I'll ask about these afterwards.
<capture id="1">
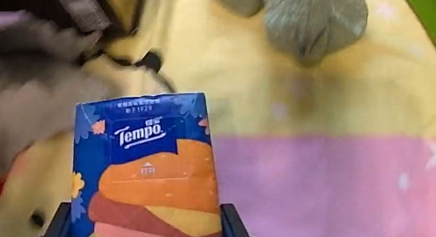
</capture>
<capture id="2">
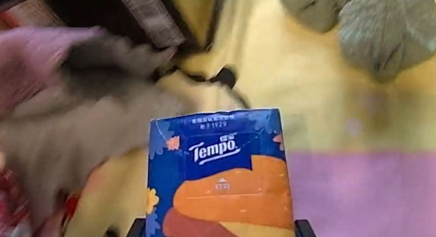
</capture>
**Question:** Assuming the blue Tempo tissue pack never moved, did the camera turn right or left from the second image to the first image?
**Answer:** right

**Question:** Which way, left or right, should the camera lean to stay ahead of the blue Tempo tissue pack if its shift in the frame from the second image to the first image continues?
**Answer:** left

